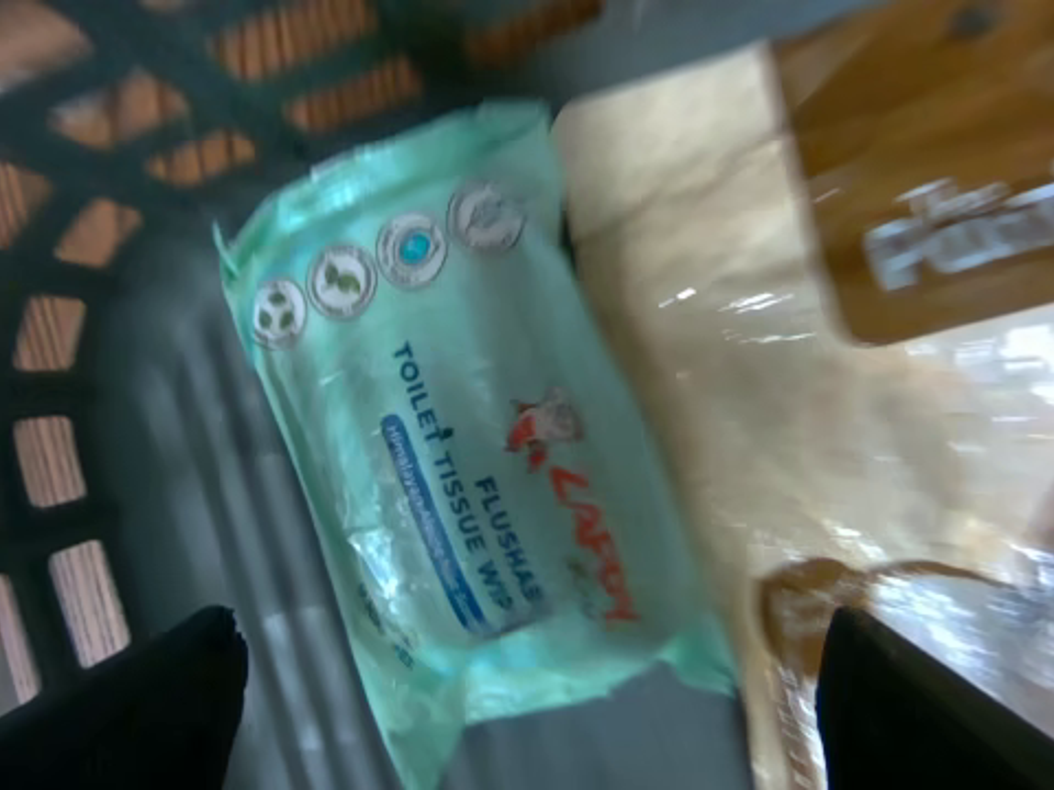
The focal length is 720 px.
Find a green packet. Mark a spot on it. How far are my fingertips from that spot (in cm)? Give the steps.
Where the fingertips would meet: at (495, 649), depth: about 9.5 cm
Green packet: at (517, 580), depth: about 13.2 cm
Ahead = object depth - fingertip depth = 13.2 - 9.5 = 3.7 cm
Right of the fingertips: about 0.4 cm
Down from the fingertips: about 0.0 cm
Distance = sqrt(ahead^2 + right^2 + down^2) = sqrt(3.7^2 + 0.4^2 + 0.0^2) = 3.7 cm
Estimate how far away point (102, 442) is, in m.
0.164
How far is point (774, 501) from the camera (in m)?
0.134
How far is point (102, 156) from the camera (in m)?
0.130
